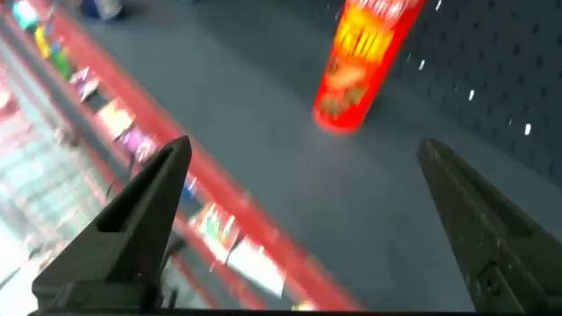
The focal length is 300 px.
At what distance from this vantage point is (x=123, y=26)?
410 millimetres

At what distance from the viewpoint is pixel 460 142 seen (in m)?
0.376

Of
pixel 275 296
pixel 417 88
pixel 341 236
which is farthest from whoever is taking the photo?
pixel 275 296

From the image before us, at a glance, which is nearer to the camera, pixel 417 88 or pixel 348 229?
pixel 348 229

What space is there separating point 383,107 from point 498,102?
13.2 cm

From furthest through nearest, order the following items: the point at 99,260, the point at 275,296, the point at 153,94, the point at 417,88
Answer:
the point at 275,296 → the point at 417,88 → the point at 153,94 → the point at 99,260

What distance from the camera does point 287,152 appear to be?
322mm

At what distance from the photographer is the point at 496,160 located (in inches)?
14.40

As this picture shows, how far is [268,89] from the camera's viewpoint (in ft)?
1.236

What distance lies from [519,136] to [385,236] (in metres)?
0.227

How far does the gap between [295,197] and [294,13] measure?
34.4 cm

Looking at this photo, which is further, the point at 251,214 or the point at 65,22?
the point at 65,22

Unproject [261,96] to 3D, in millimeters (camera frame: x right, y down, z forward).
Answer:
(-24, -76, 367)

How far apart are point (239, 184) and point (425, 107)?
0.916ft

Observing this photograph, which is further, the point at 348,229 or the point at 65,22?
the point at 65,22

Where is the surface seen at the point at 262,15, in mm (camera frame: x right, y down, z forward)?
(-30, -230, 477)

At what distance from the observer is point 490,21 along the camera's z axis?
32.1 cm

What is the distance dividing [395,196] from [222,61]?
0.904 ft

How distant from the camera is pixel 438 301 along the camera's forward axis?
25.6 cm

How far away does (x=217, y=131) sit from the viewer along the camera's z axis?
1.062ft

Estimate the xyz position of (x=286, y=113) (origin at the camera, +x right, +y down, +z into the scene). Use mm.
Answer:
(7, -53, 356)

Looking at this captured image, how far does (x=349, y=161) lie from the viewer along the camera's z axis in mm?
328

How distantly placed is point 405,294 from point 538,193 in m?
0.224
